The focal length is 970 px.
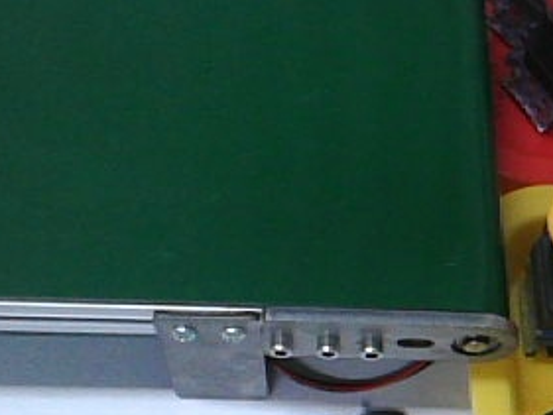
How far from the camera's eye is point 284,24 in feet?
1.180

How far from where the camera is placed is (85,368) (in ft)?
1.204

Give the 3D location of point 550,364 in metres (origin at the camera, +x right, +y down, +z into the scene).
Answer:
(0.104, 0.060, 0.361)

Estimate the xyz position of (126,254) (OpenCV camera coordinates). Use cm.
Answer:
(-4.7, 1.5, 31.0)

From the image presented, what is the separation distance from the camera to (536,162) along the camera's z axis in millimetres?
377

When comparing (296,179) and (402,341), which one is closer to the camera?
(402,341)

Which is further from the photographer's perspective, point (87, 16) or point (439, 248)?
point (87, 16)

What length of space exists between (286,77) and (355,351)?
0.103m

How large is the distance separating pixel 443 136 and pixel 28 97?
0.144 m

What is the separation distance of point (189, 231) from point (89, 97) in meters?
0.065

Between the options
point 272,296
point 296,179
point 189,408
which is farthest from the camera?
point 189,408

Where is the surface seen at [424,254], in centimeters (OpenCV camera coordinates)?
(4.7, 1.5, 30.8)

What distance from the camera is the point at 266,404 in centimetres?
35.8

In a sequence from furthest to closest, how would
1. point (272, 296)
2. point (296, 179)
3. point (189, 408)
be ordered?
point (189, 408), point (296, 179), point (272, 296)

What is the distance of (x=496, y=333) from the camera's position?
299mm

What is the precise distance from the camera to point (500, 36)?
438 mm

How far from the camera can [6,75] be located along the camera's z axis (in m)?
0.348

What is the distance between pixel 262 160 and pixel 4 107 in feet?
0.296

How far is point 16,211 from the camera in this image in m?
0.318

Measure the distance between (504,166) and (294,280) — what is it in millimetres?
118

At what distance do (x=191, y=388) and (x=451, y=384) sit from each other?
96 millimetres

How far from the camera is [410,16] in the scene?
361mm

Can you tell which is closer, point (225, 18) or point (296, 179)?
point (296, 179)
